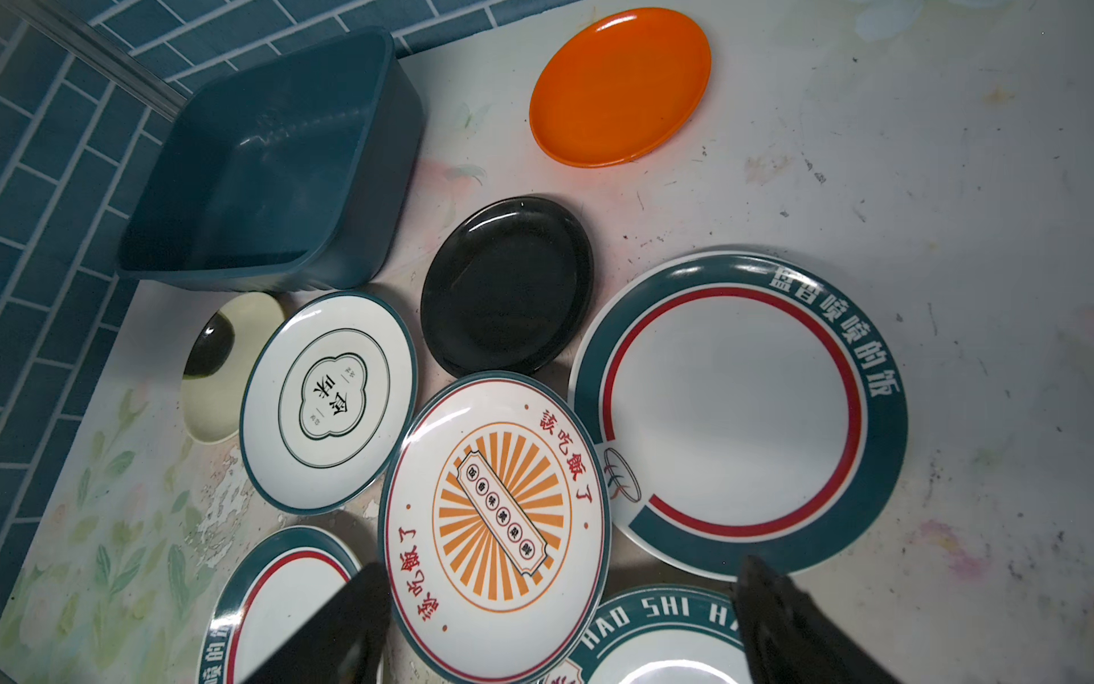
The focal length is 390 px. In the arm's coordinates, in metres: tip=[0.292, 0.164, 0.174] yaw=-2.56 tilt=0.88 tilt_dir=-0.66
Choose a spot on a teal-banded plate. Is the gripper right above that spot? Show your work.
Teal-banded plate: pixel (738, 404)
Going straight down, the gripper lands at: (645, 537)
Gap right in the image ≈ 0.061 m
Gap up in the image ≈ 0.070 m
Image right, in the arm's axes = (cos(yaw), sin(yaw)) = (cos(-2.56), sin(-2.56)) = (-0.836, -0.549)
Image up, in the arm's axes = (-sin(yaw), cos(yaw)) = (0.549, -0.836)
Move = gap right × image right + gap up × image up = 0.061 × (-0.836, -0.549) + 0.070 × (0.549, -0.836) = (-0.013, -0.092) m
Target = tip + move = (0.292, 0.164) + (-0.013, -0.092) = (0.279, 0.072) m
Length of the move = √((-0.013)² + (-0.092)²) = 0.093 m
Lined up (within 0.02 m)? 0.093 ≥ 0.02, so no
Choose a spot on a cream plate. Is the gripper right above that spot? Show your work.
Cream plate: pixel (496, 533)
Going straight down, the gripper lands at: (645, 537)
Gap right in the image ≈ -0.100 m
Gap up in the image ≈ 0.000 m
Image right, in the arm's axes = (cos(yaw), sin(yaw)) = (cos(-2.56), sin(-2.56)) = (-0.836, -0.549)
Image up, in the arm's axes = (-sin(yaw), cos(yaw)) = (0.549, -0.836)
Move = gap right × image right + gap up × image up = -0.100 × (-0.836, -0.549) + 0.000 × (0.549, -0.836) = (0.084, 0.055) m
Target = tip + move = (0.292, 0.164) + (0.084, 0.055) = (0.376, 0.219) m
Length of the move = √(0.084² + 0.055²) = 0.100 m
Lined up (within 0.02 m)? 0.100 ≥ 0.02, so no
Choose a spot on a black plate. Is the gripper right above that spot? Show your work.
Black plate: pixel (507, 293)
Going straight down, the gripper lands at: (645, 537)
Gap right in the image ≈ -0.096 m
Gap up in the image ≈ 0.169 m
Image right, in the arm's axes = (cos(yaw), sin(yaw)) = (cos(-2.56), sin(-2.56)) = (-0.836, -0.549)
Image up, in the arm's axes = (-sin(yaw), cos(yaw)) = (0.549, -0.836)
Move = gap right × image right + gap up × image up = -0.096 × (-0.836, -0.549) + 0.169 × (0.549, -0.836) = (0.173, -0.089) m
Target = tip + move = (0.292, 0.164) + (0.173, -0.089) = (0.465, 0.075) m
Length of the move = √(0.173² + (-0.089)²) = 0.195 m
Lined up (within 0.02 m)? 0.195 ≥ 0.02, so no
